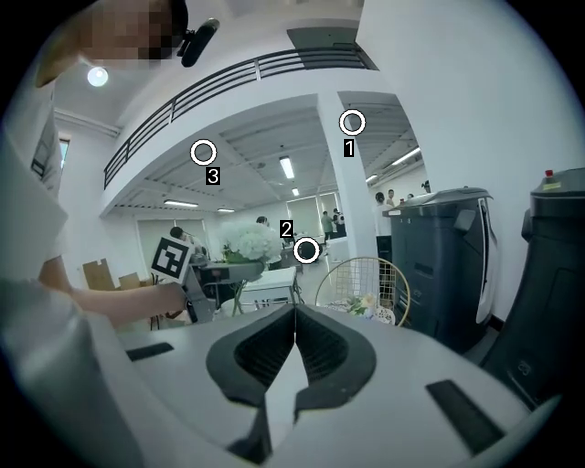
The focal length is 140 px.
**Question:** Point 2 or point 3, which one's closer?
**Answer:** point 3

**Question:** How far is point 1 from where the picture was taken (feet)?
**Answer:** 6.2

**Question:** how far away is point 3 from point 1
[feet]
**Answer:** 8.5

